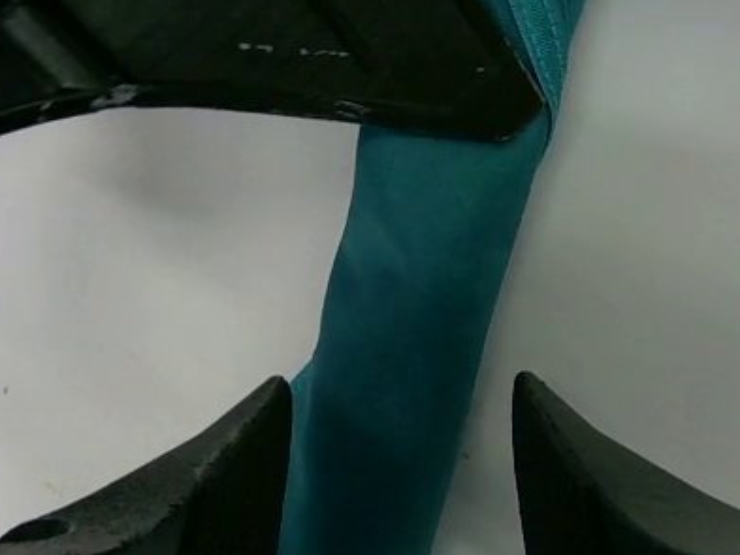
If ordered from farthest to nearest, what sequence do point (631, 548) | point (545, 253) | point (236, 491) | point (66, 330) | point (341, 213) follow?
point (66, 330) → point (341, 213) → point (545, 253) → point (236, 491) → point (631, 548)

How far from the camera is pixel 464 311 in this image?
0.16m

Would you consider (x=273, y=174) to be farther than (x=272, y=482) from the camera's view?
Yes

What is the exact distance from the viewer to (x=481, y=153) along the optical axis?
15.4 centimetres

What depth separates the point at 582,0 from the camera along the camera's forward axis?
163 millimetres

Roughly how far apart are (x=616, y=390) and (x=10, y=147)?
255 millimetres

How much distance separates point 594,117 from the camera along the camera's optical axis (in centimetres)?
16.5

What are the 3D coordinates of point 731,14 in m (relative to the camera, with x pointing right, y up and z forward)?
(0.075, 0.055, 0.150)

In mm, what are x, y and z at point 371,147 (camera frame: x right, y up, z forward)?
(1, 28, 160)

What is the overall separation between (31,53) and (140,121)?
0.472 feet

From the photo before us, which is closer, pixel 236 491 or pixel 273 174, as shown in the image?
pixel 236 491

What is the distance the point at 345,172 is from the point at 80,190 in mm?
120

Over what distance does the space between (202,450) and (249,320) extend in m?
0.12

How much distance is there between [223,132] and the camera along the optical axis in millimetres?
232

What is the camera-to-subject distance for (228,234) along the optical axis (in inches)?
8.96

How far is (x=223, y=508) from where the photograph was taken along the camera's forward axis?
0.10m

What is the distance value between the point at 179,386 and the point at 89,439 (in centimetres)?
5.0

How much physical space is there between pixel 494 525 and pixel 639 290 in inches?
2.55

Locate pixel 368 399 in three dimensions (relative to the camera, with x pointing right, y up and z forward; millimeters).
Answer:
(0, -27, 160)

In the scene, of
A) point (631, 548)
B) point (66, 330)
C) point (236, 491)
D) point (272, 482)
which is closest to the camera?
point (631, 548)

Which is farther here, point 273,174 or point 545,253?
point 273,174

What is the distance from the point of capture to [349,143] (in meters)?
0.20

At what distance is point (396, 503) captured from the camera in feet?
0.53
